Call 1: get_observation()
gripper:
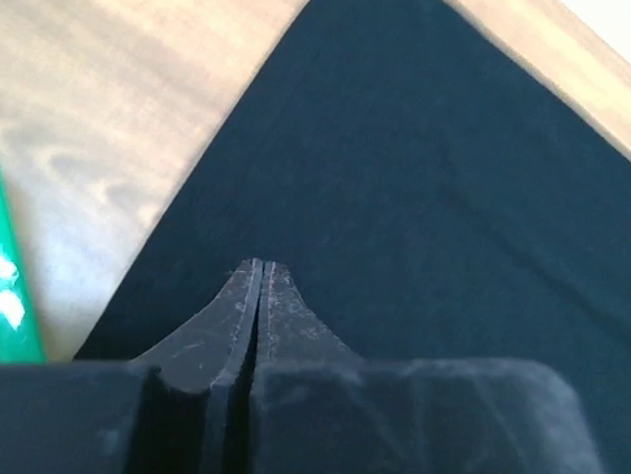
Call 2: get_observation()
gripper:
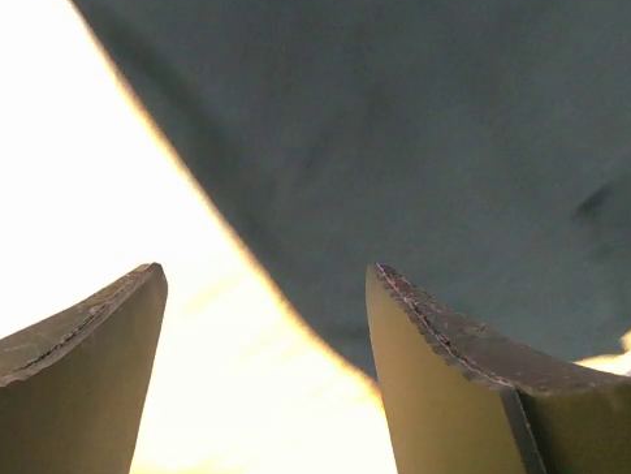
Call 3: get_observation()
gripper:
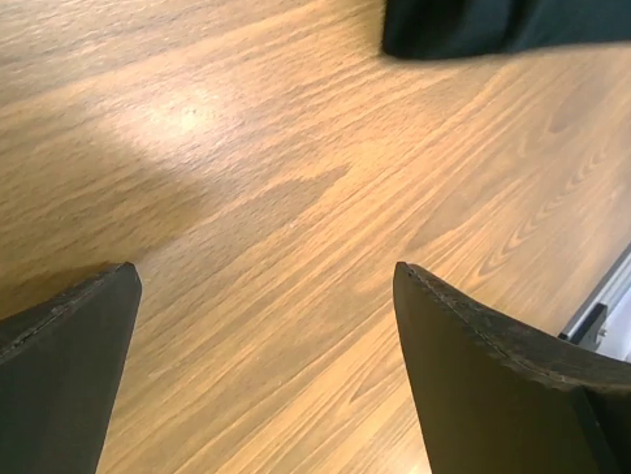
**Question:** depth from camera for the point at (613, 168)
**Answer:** 487 mm

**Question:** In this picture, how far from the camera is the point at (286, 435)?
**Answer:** 240 mm

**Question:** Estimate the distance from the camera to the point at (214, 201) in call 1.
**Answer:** 238 mm

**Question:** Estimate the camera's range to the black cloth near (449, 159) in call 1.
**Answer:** 308 mm

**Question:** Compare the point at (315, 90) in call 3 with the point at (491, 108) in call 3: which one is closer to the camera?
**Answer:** the point at (315, 90) in call 3

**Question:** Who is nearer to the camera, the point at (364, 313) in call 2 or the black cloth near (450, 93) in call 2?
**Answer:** the black cloth near (450, 93) in call 2

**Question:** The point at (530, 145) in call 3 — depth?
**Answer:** 334 mm

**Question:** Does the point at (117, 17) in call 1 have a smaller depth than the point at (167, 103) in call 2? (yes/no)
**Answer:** no

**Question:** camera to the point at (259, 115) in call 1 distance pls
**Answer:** 257 mm

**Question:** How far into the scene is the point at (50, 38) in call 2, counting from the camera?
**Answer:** 165 mm

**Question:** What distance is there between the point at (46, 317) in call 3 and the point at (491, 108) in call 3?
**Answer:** 250 mm

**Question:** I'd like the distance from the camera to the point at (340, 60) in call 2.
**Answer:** 190 mm

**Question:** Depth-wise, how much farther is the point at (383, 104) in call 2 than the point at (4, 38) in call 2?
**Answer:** 42 mm

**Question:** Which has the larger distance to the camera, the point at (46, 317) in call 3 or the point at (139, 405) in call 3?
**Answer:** the point at (139, 405) in call 3

